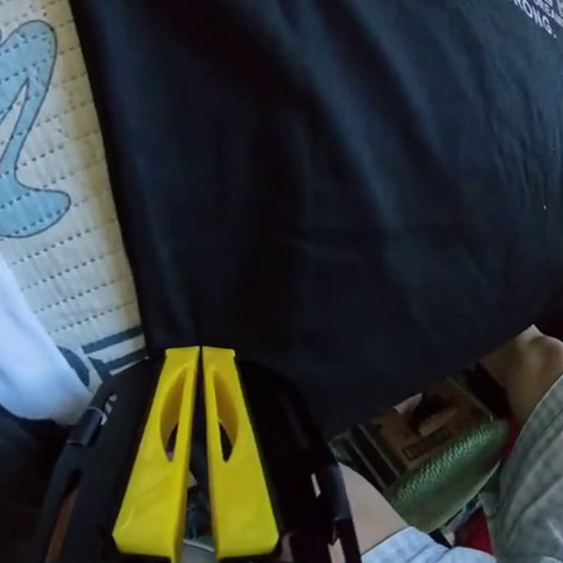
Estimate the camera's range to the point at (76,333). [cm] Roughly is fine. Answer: Looks like 15 centimeters.
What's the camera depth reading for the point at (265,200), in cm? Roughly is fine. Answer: 17 centimeters or so.
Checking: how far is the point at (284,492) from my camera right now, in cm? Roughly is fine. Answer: Approximately 7 centimeters.
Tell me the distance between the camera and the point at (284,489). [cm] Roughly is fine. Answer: I'd estimate 7 centimeters.
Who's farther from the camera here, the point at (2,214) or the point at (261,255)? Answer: My answer is the point at (261,255).
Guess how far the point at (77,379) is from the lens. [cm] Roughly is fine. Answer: I'd estimate 16 centimeters.
